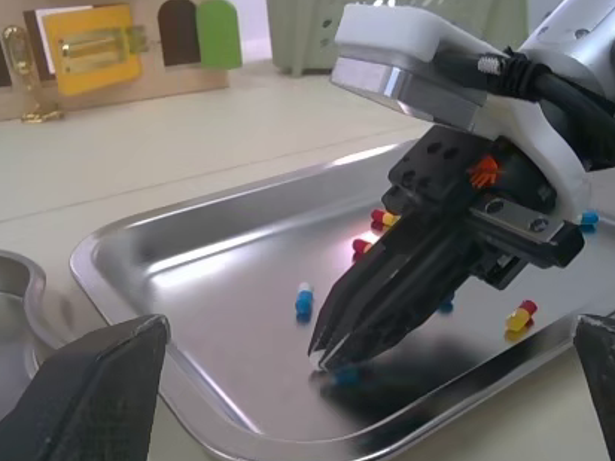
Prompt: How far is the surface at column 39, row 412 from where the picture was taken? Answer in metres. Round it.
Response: approximately 0.07 m

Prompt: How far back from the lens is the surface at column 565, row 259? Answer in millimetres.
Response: approximately 180 mm

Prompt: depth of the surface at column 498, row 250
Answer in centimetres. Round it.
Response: approximately 20 cm

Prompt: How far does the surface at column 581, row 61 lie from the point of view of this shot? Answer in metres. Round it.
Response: approximately 0.20 m

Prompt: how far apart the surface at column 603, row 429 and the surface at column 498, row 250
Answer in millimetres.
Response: approximately 111 mm

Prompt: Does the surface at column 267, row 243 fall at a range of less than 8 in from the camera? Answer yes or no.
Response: no

